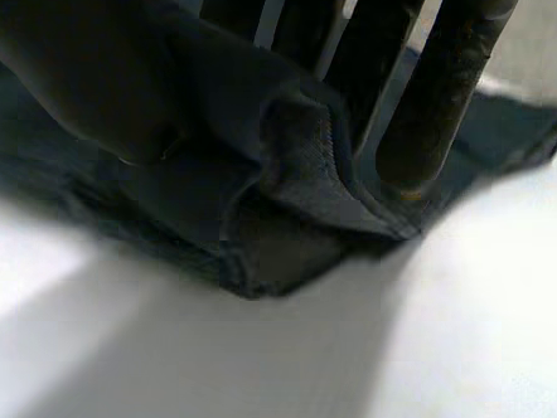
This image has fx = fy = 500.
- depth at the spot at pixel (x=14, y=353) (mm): 125
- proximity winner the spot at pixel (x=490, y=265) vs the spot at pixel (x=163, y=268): spot at pixel (x=163, y=268)
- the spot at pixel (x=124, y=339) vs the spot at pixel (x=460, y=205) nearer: spot at pixel (x=124, y=339)
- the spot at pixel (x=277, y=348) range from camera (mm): 154
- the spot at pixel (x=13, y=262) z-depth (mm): 145
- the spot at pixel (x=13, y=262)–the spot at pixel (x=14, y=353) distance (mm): 31
